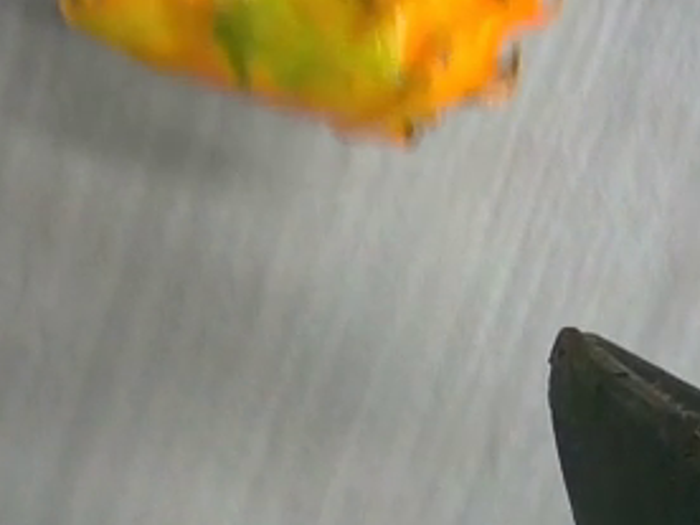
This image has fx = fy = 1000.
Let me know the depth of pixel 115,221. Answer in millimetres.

250 millimetres.

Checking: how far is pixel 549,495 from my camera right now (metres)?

0.284 metres.

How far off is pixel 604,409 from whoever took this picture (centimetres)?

13.0 centimetres.

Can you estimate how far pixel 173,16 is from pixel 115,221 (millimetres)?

94 millimetres.

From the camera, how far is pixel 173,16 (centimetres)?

16.7 centimetres.

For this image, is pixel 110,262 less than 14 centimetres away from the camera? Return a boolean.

False

